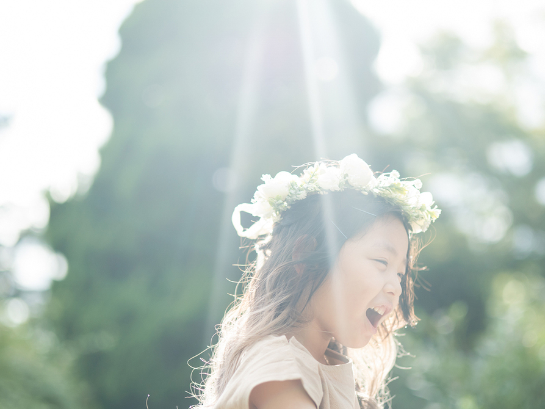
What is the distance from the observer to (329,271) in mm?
1704

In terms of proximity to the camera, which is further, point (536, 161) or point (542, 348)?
point (536, 161)

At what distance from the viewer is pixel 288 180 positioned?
1.91 meters

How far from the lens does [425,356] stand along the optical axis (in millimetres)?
5719

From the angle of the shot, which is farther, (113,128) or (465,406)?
(113,128)

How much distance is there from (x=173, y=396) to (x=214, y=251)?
9.43 feet

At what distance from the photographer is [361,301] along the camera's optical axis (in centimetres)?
164

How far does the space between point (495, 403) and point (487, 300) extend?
9.45 m

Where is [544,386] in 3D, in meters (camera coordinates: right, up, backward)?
(2.12, -1.41, -4.65)

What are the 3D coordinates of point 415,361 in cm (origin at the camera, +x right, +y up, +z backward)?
(143, -157, -607)

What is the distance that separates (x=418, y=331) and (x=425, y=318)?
0.60 metres

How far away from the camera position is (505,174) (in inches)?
672

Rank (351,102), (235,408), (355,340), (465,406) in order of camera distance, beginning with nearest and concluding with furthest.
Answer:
(235,408) < (355,340) < (465,406) < (351,102)

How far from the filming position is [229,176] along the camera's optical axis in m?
12.1

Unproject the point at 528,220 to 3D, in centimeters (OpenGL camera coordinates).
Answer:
(727, -46, -1700)

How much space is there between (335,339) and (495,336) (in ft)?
16.1

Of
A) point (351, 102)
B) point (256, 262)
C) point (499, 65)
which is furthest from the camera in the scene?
point (499, 65)

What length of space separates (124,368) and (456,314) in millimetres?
8260

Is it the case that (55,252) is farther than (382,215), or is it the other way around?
(55,252)

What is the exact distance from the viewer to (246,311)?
1.90m

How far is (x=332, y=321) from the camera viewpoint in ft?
5.53

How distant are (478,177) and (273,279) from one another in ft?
55.2

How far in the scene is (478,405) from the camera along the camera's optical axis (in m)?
4.82
